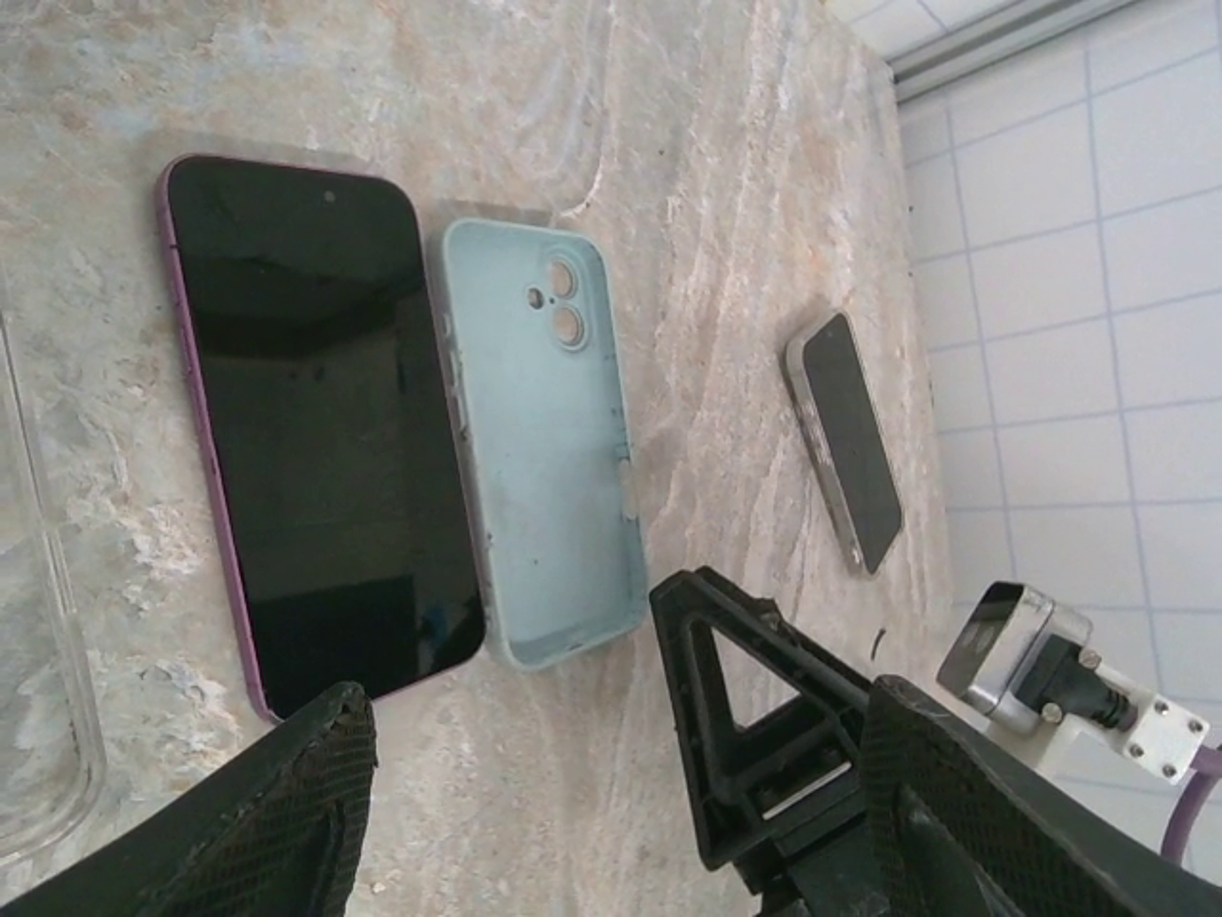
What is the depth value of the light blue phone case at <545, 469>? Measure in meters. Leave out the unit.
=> 0.268
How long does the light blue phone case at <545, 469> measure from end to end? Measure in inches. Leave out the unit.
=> 6.0
